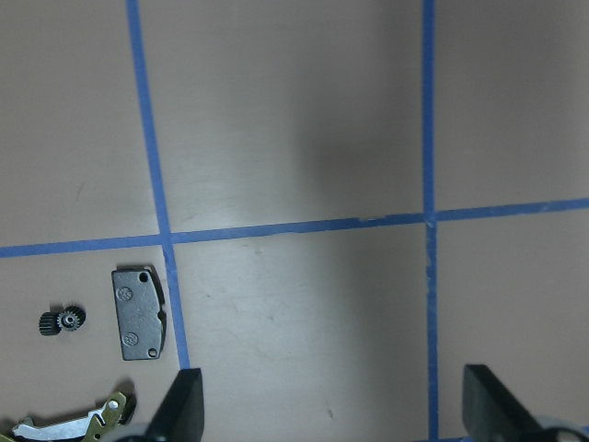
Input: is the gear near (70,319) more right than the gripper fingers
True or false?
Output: false
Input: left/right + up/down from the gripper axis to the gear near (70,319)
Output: 22.7 cm left, 6.1 cm down
